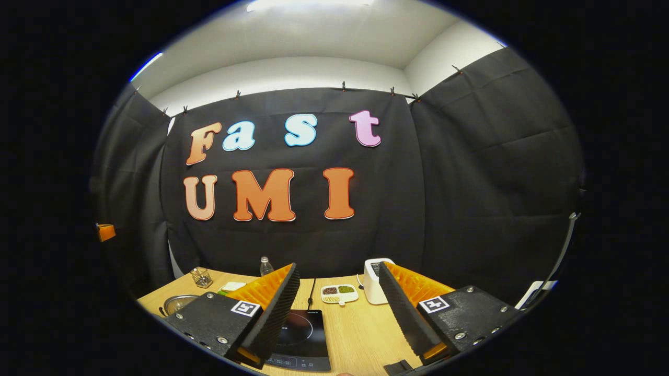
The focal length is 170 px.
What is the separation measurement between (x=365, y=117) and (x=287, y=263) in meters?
1.158

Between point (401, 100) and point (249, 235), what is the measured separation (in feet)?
5.074

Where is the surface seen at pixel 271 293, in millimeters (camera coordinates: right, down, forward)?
(-45, 81, 92)

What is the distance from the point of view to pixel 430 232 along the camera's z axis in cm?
93.5

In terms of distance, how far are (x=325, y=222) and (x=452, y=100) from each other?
1.193m

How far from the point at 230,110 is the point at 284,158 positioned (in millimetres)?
633

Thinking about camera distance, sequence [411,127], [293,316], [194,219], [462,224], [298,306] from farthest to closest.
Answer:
1. [411,127]
2. [194,219]
3. [462,224]
4. [298,306]
5. [293,316]

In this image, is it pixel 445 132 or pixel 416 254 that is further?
pixel 416 254

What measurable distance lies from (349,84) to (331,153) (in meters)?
0.905

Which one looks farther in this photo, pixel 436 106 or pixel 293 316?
pixel 436 106

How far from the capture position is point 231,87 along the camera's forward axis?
1.069 meters

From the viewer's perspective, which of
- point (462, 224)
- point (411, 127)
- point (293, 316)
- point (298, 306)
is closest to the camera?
point (293, 316)

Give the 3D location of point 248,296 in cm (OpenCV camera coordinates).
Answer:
(-5.8, 7.9, 7.9)

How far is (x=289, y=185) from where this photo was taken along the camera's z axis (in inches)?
36.15

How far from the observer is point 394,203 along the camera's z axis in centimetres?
98.3

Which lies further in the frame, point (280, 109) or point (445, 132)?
point (280, 109)

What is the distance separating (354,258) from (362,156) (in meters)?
0.702

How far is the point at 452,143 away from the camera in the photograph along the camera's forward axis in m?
0.784

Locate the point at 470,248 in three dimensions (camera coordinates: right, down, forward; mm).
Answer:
(746, 351, 645)

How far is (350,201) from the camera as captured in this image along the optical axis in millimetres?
956

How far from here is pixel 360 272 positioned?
932mm

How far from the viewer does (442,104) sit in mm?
792

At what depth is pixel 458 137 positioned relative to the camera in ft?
2.421
